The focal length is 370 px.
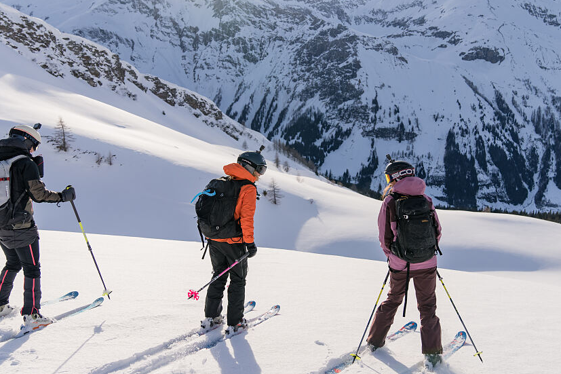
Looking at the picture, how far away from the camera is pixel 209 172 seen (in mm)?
30494

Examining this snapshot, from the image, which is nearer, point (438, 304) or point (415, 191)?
point (415, 191)

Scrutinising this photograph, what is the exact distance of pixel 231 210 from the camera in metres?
5.43

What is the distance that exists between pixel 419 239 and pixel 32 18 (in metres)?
84.5

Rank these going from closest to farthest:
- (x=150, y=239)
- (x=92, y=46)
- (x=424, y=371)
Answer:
(x=424, y=371)
(x=150, y=239)
(x=92, y=46)

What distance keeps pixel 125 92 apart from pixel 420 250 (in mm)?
74204

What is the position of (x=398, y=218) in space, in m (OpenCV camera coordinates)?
(1.64, 0.44, 5.01)

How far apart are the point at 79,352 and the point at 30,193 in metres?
2.39

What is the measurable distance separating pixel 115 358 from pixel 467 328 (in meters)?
5.55

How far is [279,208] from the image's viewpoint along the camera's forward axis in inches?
1283

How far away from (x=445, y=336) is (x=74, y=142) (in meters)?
29.1

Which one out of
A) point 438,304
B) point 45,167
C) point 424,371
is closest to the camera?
point 424,371

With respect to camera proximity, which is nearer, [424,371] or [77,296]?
[424,371]

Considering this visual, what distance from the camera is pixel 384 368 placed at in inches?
196

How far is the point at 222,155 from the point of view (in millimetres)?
47794

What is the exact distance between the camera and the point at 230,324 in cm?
585

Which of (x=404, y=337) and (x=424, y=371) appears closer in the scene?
(x=424, y=371)

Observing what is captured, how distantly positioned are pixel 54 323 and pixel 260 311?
10.3 feet

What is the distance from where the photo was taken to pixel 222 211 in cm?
543

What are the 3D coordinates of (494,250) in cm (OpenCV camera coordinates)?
(1581, 470, 2627)

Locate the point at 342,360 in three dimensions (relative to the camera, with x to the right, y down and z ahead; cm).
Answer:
(86, 235, 505)

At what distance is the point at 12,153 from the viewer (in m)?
5.72

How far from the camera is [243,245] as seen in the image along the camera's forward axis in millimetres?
5657
